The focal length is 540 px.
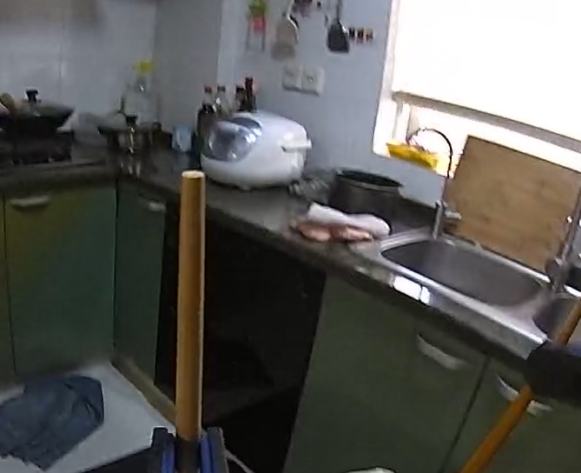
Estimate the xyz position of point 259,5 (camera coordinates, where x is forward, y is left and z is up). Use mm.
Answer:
(1918, 85, 885)

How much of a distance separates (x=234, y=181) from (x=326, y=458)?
0.811 meters

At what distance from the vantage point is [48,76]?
1937 millimetres

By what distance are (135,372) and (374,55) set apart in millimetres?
1388

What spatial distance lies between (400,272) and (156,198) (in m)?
0.797

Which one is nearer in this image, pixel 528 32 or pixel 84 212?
pixel 528 32

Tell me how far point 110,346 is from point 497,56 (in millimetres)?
1676

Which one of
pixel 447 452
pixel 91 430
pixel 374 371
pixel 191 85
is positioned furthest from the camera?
pixel 191 85

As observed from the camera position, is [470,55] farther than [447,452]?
Yes

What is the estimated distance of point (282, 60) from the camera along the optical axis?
74.40 inches

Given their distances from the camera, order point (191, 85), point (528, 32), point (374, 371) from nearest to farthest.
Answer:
point (374, 371) → point (528, 32) → point (191, 85)

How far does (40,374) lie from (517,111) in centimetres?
178.9

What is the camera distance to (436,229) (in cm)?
141.8

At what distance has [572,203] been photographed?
1264 mm

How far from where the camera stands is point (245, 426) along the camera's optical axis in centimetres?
143.8

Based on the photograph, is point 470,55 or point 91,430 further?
point 91,430

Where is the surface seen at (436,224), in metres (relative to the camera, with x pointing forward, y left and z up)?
(1.421, -0.398, 0.039)

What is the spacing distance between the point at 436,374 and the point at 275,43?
1367 millimetres

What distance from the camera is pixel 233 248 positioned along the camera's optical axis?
53.36 inches

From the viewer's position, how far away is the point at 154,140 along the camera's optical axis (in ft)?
6.827

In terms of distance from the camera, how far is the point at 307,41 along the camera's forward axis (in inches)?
71.06

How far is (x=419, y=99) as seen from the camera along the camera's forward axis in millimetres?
1604

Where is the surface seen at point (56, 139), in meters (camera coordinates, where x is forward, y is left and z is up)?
(1.739, 0.807, 0.363)
